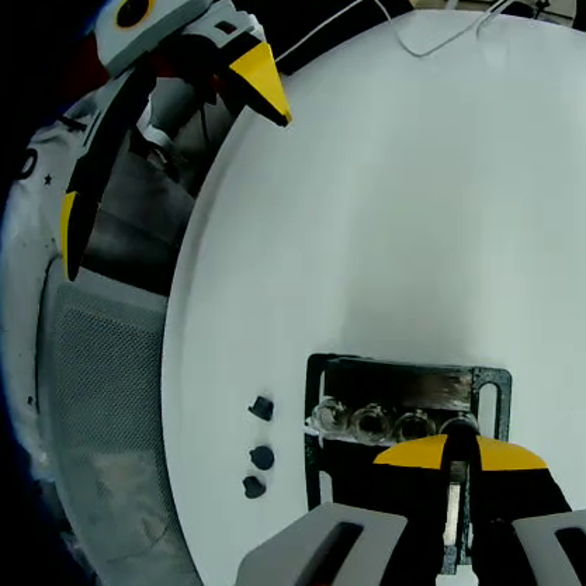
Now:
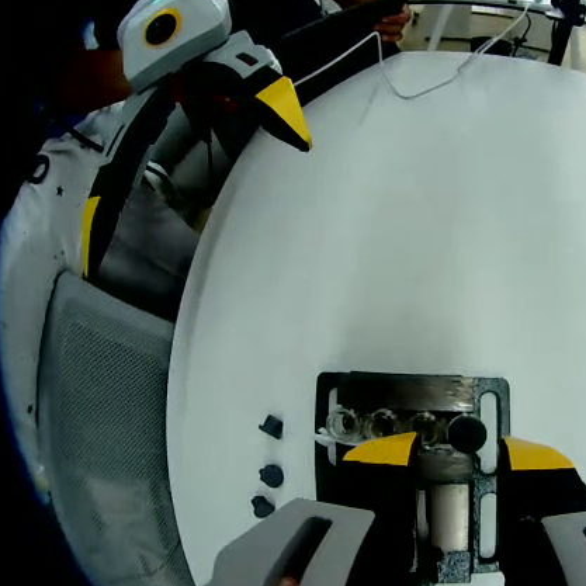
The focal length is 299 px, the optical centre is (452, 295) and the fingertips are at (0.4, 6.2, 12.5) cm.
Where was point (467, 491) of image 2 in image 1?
[458, 487]
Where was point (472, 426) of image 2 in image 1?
[465, 428]
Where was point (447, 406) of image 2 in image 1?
[442, 405]
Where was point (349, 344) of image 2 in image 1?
[342, 325]
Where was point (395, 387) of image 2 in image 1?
[387, 381]
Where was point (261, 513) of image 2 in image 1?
[252, 494]
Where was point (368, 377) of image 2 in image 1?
[359, 365]
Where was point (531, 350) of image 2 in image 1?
[539, 340]
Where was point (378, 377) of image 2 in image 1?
[370, 366]
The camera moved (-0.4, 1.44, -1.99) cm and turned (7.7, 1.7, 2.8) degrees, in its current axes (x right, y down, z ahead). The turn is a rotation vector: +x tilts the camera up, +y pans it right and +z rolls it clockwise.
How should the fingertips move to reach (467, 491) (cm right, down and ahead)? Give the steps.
Match in image 1: (458, 487)
Lens distortion: significant, but it mostly cancels in the depth
Corrected for the turn = (458, 487) rotated by (-7.7, -1.7, -2.8) degrees = (461, 549)
Parallax in y = 549 - 491 = 58 px
Pixels from centre = 549 - 295 = 254 px
Depth = (focal length · move down - pixels from centre · move ahead) / parallax = (299 · 1.44 - 254 · (-1.99)) / 58 = (430.56 - (-505.46)) / 58 = 936.02 / 58 = 16.1 cm
Right of the camera ≈ 0.9 cm
Down from the camera ≈ 12.5 cm
From the fingertips = (right, down, depth) - fingertips = (0.9, 12.5, 16.1) - (0.4, 6.2, 12.5) = (0.5, 6.3, 3.6) cm
Between the fingers? no
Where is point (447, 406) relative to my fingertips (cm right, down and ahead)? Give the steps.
Match in image 1: (442, 405)
Lens distortion: small
Corrected for the turn = (442, 405) rotated by (-7.7, -1.7, -2.8) degrees = (439, 454)
Parallax in y = 454 - 406 = 48 px
Pixels from centre = 454 - 295 = 159 px
Depth = (focal length · move down - pixels from centre · move ahead) / parallax = (299 · 1.44 - 159 · (-1.99)) / 48 = (430.56 - (-316.41)) / 48 = 746.97 / 48 = 15.6 cm
Right of the camera ≈ -0.3 cm
Down from the camera ≈ 6.1 cm
From the fingertips = (right, down, depth) - fingertips = (-0.3, 6.1, 15.6) - (0.4, 6.2, 12.5) = (-0.7, -0.1, 3.1) cm
Between the fingers? no
